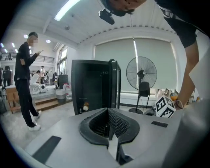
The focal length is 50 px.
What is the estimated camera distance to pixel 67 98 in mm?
1594

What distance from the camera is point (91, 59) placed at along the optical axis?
1.924 meters

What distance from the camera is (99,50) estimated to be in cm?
196.4

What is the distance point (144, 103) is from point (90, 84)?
1.704 meters

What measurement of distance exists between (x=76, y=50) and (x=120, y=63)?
8.278 feet

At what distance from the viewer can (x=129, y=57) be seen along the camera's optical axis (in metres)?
1.566

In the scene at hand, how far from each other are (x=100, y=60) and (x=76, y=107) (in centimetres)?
202.7

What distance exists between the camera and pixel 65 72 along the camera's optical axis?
278.6 centimetres

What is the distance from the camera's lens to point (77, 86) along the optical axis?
44.2cm

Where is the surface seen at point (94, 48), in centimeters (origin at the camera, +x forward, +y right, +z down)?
(198.0, -58.8, -165.9)

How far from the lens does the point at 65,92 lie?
4.989 feet

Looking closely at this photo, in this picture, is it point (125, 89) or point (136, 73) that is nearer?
point (136, 73)

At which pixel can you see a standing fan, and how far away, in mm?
[141, 74], 985 mm

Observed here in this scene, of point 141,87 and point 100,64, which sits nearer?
point 100,64

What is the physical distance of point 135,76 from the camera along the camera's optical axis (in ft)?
3.331

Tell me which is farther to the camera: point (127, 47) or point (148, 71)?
point (127, 47)

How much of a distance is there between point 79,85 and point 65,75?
2.444 m

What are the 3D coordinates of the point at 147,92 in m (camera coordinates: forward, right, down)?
(1.230, 1.210, 0.261)
